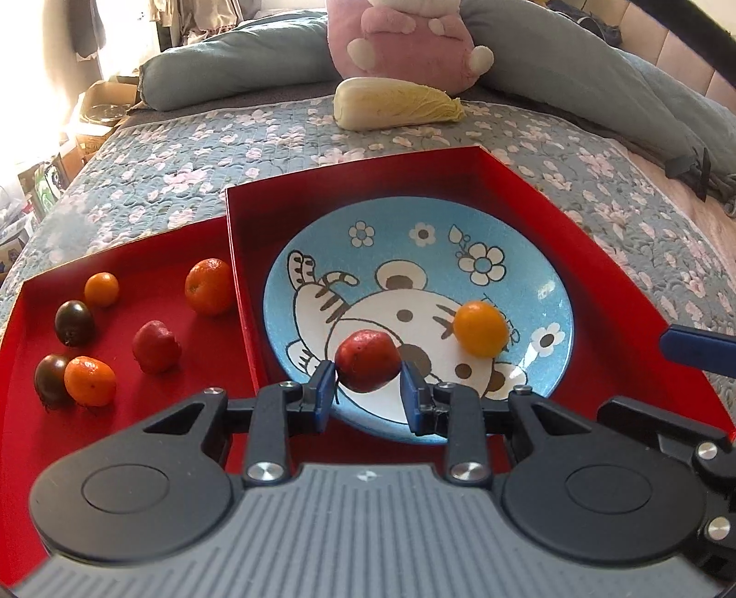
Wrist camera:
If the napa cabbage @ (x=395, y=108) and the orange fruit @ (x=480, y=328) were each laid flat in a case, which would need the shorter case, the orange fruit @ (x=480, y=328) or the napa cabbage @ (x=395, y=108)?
The orange fruit

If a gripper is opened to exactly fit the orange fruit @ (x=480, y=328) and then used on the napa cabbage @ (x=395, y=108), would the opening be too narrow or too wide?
Too narrow

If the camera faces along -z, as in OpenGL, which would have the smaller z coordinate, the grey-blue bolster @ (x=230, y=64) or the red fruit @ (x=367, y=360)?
The grey-blue bolster

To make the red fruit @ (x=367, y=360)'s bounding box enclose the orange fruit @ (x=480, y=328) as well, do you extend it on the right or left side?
Right

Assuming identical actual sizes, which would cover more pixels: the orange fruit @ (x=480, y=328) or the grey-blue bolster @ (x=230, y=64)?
The orange fruit

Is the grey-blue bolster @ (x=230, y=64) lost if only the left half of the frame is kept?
No

